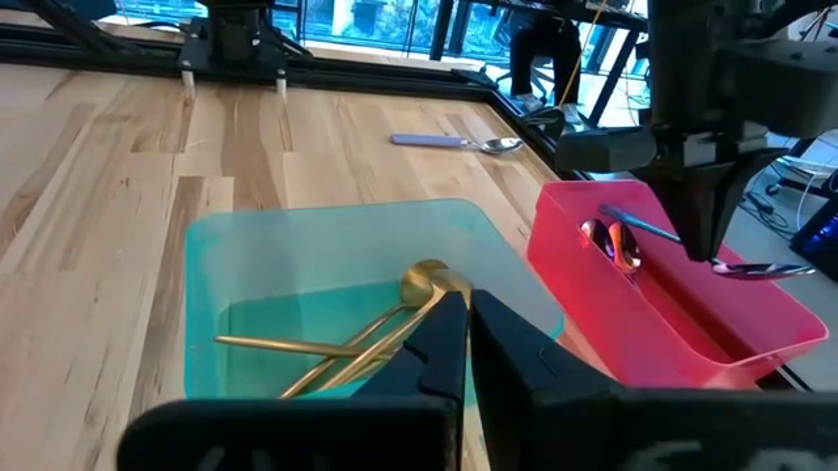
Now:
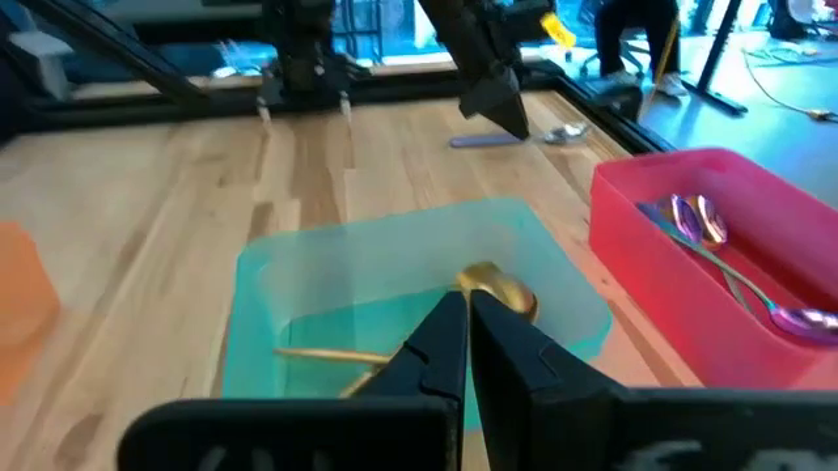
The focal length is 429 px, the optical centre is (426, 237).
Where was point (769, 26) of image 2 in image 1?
[645, 77]
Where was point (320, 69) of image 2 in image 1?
[255, 40]
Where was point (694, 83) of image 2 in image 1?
[587, 115]
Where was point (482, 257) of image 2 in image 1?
[430, 255]
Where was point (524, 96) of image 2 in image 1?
[460, 103]
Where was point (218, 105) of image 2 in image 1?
[129, 58]
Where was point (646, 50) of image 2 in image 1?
[551, 79]
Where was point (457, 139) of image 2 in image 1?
[398, 136]
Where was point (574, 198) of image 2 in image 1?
[509, 208]
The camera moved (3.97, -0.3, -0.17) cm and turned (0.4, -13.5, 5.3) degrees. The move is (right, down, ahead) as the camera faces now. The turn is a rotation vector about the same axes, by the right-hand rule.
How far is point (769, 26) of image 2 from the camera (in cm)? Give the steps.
Match in image 1: (645, 77)
Lens distortion: small
Corrected for the turn = (645, 77) rotated by (-0.4, 13.5, -5.3) degrees = (772, 26)
Shift in x = 772 - 769 = 3 px, too small to triangulate
Estimated depth ≈ 378.3 cm
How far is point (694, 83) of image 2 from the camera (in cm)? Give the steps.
Match in image 1: (587, 115)
Lens distortion: small
Corrected for the turn = (587, 115) rotated by (-0.4, 13.5, -5.3) degrees = (701, 82)
Shift in x = 701 - 694 = 7 px, too small to triangulate
Estimated depth ≈ 309.7 cm
